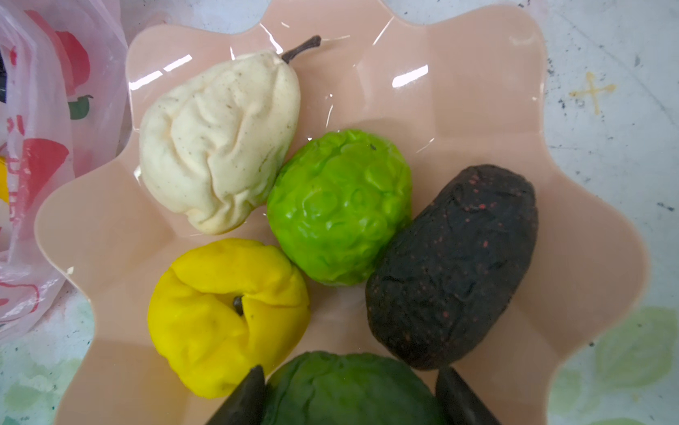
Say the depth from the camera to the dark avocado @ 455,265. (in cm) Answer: approx. 9.7 centimeters
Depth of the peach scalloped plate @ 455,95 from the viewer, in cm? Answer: approx. 14.0 centimeters
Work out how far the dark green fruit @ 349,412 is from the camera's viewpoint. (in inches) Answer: approx. 2.6 inches
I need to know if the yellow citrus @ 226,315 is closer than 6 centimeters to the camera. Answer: no
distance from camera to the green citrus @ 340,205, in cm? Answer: approx. 11.1 centimeters
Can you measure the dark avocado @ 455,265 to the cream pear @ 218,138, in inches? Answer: approx. 4.2 inches
